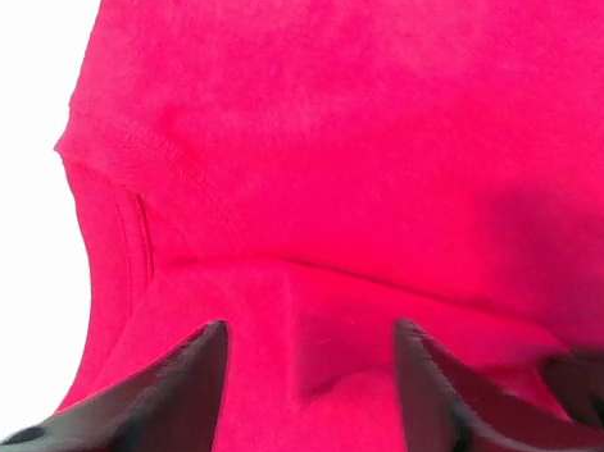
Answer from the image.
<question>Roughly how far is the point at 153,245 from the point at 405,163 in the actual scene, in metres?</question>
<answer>I get 0.115 metres.</answer>
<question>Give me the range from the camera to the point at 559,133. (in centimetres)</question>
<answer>It's about 19.3 centimetres away.</answer>
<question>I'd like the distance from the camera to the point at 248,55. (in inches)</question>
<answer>Maybe 8.2 inches.</answer>
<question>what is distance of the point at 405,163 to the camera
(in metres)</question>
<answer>About 0.204 metres.</answer>
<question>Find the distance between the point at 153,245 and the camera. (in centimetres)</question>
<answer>Approximately 22.6 centimetres.</answer>
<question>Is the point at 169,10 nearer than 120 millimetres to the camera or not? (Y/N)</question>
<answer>N</answer>
